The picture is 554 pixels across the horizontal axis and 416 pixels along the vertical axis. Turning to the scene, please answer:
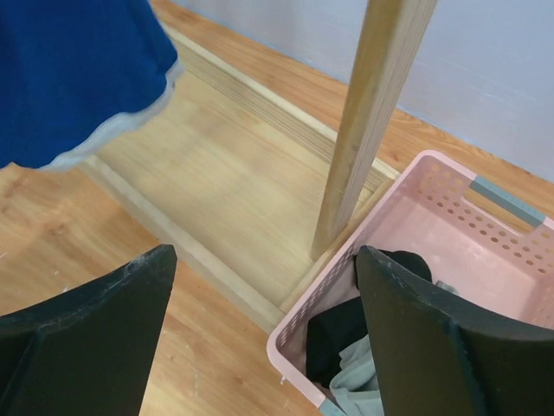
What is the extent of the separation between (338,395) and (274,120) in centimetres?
35.6

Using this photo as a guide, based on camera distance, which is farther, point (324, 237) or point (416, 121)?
point (416, 121)

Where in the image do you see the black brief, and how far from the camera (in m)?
[341,325], 0.350 m

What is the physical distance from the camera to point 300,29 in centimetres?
56.3

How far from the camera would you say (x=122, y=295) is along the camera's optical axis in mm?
100

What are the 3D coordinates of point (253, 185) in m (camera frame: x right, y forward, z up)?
(-0.030, 0.479, 0.028)

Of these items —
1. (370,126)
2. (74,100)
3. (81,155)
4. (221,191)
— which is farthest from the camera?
(221,191)

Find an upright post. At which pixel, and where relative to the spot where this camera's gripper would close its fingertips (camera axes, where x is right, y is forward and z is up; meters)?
(358,139), offset (0.052, 0.068, 0.058)

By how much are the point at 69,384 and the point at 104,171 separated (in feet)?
1.268

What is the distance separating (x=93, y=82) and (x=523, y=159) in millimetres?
536

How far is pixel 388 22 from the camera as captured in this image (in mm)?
152

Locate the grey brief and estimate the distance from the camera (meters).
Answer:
(354,377), 0.288 meters

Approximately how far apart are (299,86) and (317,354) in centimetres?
40.1

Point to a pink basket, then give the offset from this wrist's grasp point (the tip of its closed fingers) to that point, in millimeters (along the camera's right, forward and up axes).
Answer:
(454,235), offset (225, 311, -15)

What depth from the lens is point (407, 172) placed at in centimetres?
40.6

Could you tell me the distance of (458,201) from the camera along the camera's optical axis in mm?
437

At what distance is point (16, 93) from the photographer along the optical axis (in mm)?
245

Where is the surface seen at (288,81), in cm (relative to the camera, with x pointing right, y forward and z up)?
(1.9, 58.5, 20.0)

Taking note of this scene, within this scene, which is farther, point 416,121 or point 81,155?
point 416,121

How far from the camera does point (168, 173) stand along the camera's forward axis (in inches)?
18.97

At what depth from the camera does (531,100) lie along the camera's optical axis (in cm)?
44.8
